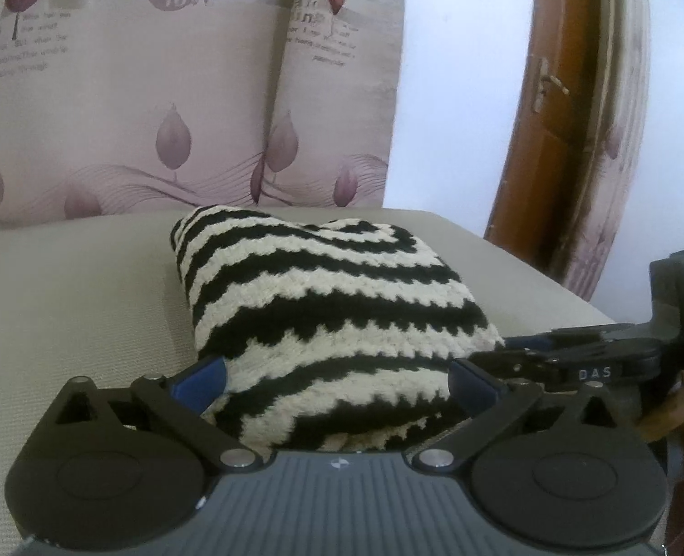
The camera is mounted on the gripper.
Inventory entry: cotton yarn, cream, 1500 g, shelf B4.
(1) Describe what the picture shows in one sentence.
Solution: A black gripper with its jaws apart is at a bulky black-and-cream striped knit item on a beige surface, with leaf-patterned curtains and a brown wooden door in the background.
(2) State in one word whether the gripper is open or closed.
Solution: Open
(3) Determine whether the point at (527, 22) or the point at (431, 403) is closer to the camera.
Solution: point at (431, 403)
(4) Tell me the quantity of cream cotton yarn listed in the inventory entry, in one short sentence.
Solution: The entry lists 1500 g of cream cotton yarn.
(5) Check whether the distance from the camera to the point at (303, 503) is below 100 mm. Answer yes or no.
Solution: yes
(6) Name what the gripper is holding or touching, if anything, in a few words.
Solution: Black-and-cream striped fabric
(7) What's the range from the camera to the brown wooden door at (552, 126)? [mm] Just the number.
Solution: 830
